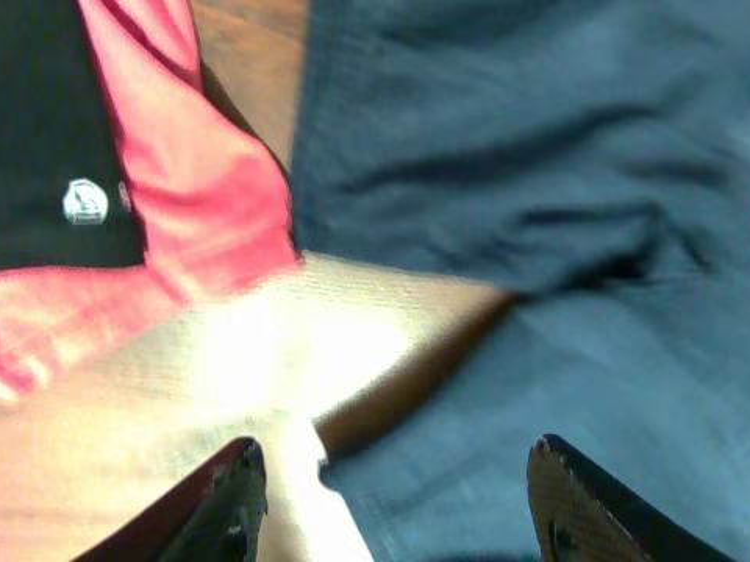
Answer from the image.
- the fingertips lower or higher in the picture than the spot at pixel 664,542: higher
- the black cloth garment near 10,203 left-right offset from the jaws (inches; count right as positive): -6.7
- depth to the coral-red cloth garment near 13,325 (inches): 9.7
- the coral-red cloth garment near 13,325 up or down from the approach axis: down
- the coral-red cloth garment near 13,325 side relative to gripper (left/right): left
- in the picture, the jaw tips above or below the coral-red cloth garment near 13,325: below
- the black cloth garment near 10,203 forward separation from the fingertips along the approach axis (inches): 5.6
